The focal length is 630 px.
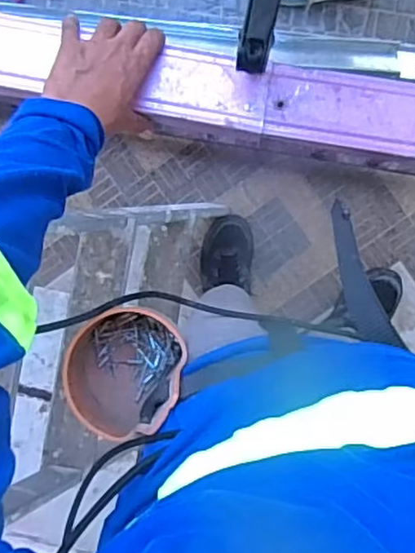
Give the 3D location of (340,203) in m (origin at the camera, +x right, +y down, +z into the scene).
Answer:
(0.301, -0.167, 1.426)

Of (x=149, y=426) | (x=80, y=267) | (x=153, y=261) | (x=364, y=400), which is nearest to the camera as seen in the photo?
(x=364, y=400)

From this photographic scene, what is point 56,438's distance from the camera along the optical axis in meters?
1.023

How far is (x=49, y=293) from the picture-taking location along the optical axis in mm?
1455

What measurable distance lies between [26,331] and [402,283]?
1.220 metres

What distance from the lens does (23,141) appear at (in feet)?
1.496

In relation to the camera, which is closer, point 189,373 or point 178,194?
point 189,373

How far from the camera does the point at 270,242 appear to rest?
4.689 ft

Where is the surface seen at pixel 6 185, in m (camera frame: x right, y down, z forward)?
(-0.129, -0.059, 0.399)

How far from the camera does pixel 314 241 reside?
1441 mm

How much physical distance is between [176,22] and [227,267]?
0.539m

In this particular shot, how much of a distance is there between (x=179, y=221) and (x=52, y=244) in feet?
1.395

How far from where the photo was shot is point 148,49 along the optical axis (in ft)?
1.871

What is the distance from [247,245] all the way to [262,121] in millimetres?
794

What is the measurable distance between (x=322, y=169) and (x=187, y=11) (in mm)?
464

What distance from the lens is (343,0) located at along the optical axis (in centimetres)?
131.6

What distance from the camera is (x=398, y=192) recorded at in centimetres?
141.7

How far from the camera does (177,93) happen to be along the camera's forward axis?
1.982 feet

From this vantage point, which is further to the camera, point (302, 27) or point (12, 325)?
point (302, 27)

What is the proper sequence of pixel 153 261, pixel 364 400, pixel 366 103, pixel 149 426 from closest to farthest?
pixel 364 400 < pixel 149 426 < pixel 366 103 < pixel 153 261

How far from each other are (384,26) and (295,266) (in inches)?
22.21

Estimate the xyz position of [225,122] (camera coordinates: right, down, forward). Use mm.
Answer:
(18, -151, 606)

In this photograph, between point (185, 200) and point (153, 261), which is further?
point (185, 200)
